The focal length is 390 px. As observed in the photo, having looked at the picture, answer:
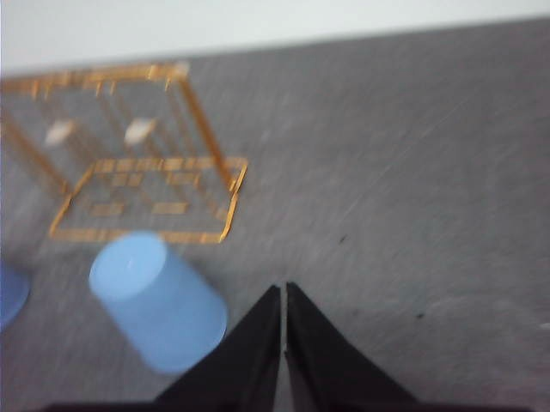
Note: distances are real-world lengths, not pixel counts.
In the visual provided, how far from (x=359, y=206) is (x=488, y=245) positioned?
12.6 cm

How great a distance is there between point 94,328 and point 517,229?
1.348 ft

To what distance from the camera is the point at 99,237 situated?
454 millimetres

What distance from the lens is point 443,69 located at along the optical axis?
555mm

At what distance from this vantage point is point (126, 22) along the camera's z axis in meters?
0.738

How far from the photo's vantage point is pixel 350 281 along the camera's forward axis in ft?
1.179

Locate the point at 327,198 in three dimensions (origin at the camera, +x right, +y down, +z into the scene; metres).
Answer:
(0.051, -0.007, 0.432)

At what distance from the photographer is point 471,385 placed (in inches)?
11.24

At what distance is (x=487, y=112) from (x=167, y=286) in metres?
0.425

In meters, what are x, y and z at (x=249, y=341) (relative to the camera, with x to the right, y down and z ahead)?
(-0.007, 0.031, 0.088)

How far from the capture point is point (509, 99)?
1.601 ft

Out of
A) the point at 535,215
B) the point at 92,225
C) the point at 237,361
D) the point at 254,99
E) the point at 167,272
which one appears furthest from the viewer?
the point at 254,99

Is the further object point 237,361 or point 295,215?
point 295,215

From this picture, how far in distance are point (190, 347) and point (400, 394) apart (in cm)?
27.6

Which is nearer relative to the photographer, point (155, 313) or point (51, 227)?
point (155, 313)

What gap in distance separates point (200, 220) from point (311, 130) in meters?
0.191

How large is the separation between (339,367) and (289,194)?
1.222ft

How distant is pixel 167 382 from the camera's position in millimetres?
326

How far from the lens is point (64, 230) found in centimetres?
47.2

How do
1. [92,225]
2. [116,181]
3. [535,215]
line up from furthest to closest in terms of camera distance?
[116,181]
[92,225]
[535,215]

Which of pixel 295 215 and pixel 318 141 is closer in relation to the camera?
pixel 295 215

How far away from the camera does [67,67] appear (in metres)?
0.828

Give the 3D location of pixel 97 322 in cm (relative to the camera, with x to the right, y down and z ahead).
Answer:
(-17.9, 11.4, 37.8)
